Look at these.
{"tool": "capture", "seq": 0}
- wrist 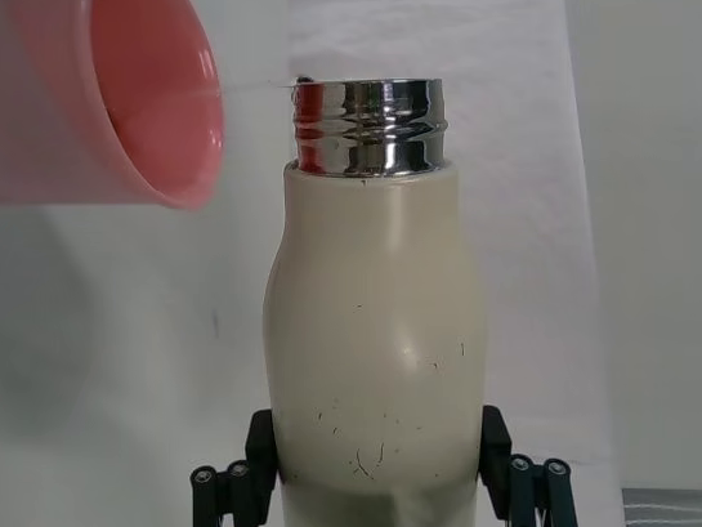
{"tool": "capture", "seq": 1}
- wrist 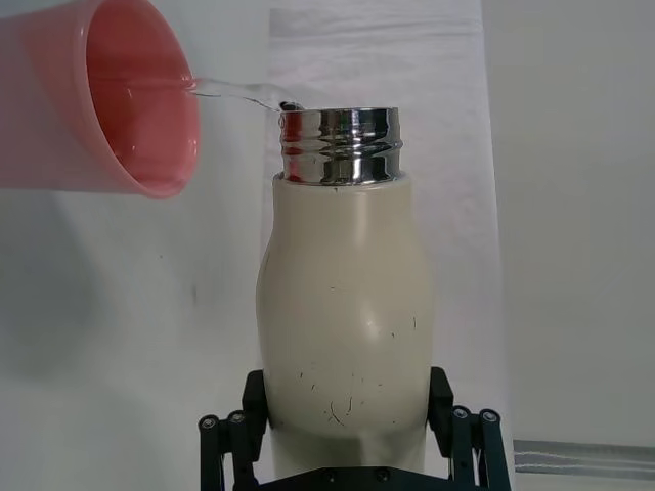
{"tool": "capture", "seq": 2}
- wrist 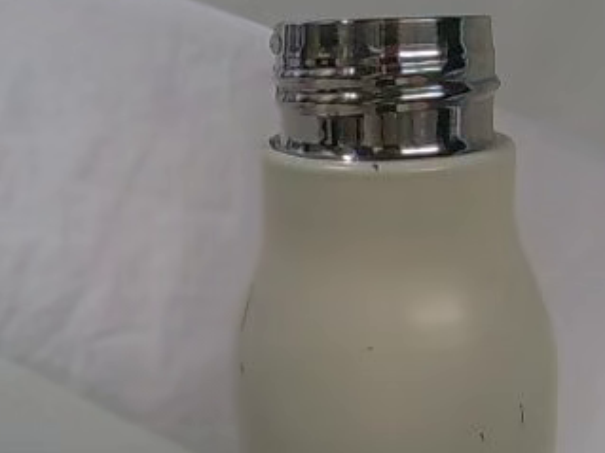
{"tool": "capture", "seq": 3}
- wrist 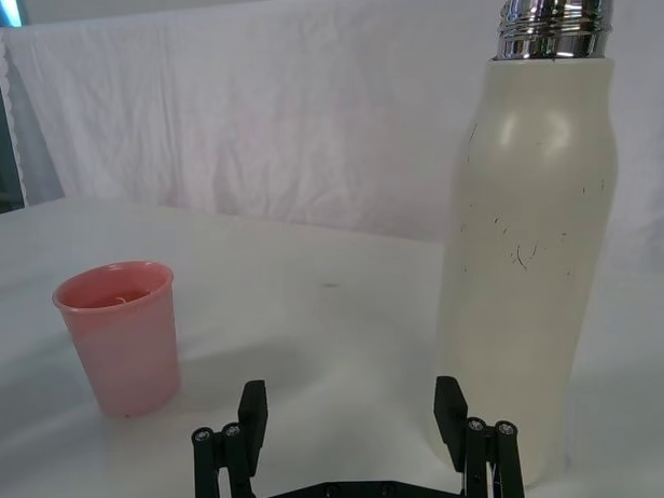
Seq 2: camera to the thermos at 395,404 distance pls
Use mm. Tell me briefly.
Maybe 123 millimetres.
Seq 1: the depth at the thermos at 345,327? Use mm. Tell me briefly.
126 millimetres from the camera.
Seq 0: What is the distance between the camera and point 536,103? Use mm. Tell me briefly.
About 547 millimetres.
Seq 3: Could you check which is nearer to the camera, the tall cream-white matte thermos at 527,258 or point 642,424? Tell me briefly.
the tall cream-white matte thermos at 527,258
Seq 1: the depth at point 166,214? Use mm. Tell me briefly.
Somewhere near 298 millimetres.
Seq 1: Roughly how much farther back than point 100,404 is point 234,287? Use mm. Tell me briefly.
Depth difference is 197 millimetres.
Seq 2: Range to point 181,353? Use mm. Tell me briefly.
607 millimetres from the camera.
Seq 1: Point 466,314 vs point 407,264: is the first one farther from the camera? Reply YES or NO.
YES
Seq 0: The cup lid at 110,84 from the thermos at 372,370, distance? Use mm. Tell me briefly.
roughly 126 millimetres
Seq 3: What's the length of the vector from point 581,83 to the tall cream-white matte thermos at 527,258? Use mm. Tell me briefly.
About 66 millimetres.
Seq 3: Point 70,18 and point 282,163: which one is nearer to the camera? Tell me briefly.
That would be point 282,163.
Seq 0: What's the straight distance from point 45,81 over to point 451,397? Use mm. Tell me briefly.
Estimated: 124 millimetres.
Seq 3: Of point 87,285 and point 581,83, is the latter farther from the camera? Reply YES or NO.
NO
